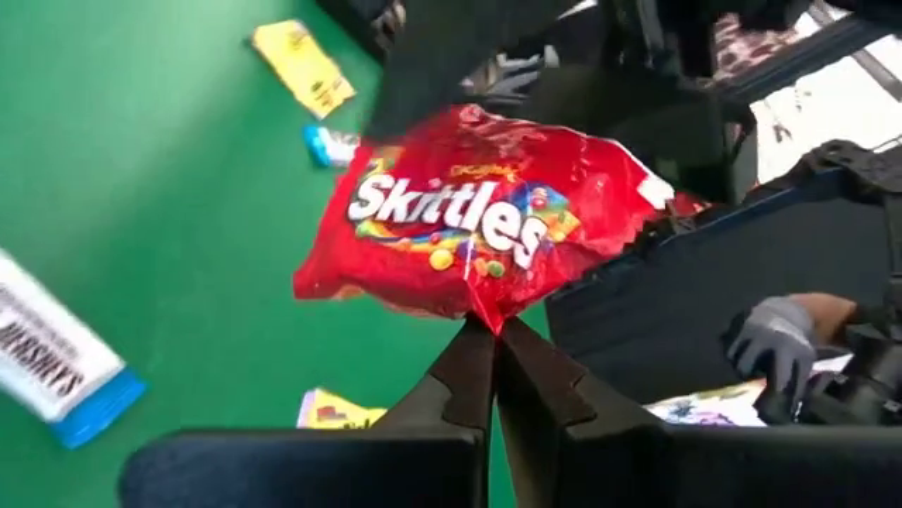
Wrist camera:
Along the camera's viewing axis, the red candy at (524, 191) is 0.108 m out.
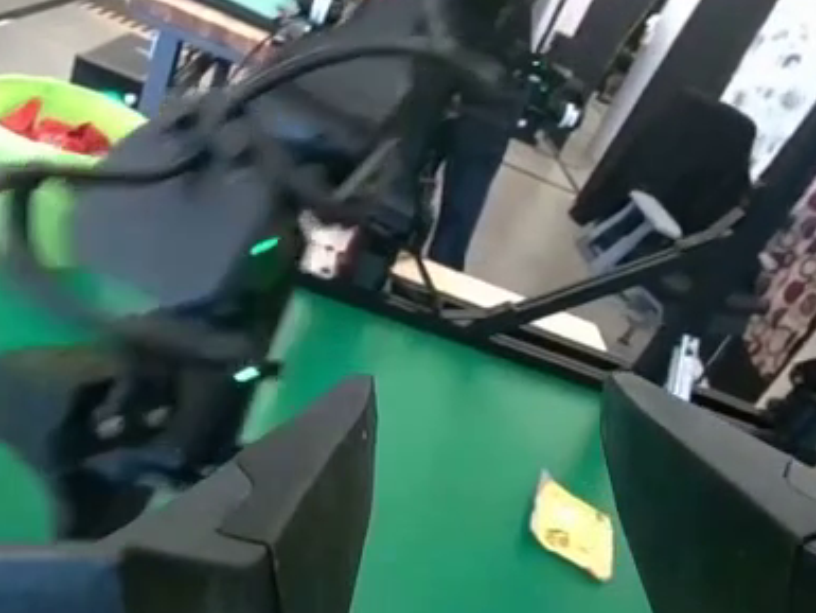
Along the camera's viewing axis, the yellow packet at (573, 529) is 0.581 m out.
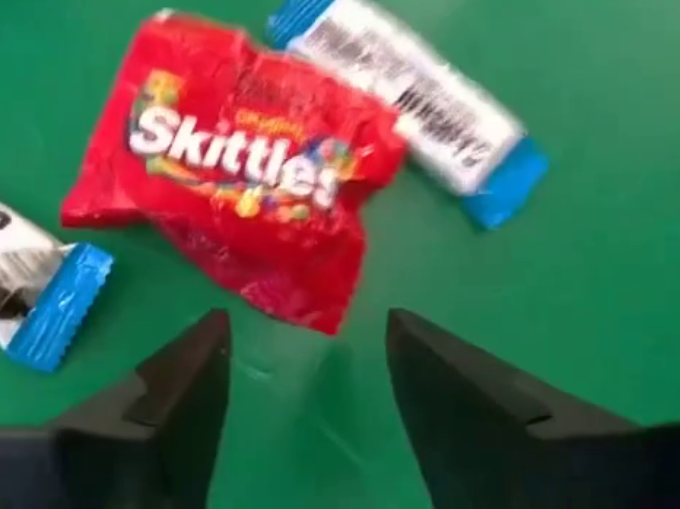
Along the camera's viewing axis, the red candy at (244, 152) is 0.119 m out.
